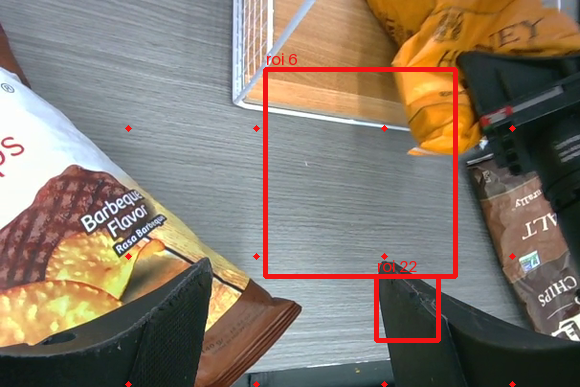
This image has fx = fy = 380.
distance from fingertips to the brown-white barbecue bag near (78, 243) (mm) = 106
